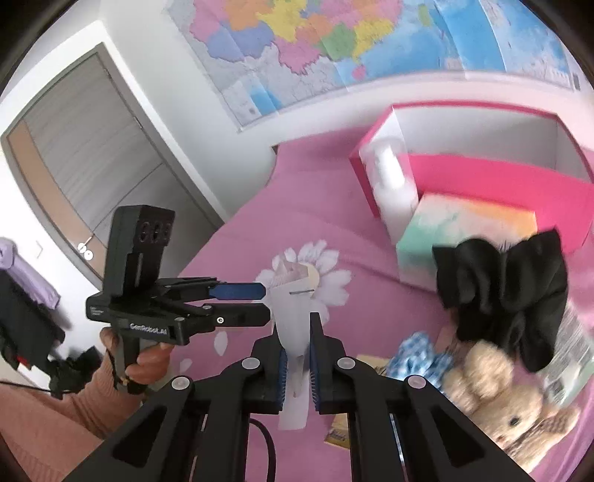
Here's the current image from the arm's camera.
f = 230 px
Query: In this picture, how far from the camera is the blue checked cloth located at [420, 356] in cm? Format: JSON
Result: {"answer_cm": 11.7}
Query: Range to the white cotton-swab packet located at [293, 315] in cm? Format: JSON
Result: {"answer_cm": 9.7}
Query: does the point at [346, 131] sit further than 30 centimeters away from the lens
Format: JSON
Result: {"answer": true}
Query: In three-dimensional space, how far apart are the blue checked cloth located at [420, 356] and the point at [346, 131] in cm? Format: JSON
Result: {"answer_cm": 47.0}
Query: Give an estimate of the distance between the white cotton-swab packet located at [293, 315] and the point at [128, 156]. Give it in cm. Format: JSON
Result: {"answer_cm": 145.1}
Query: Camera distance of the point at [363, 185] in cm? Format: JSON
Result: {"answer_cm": 26.0}
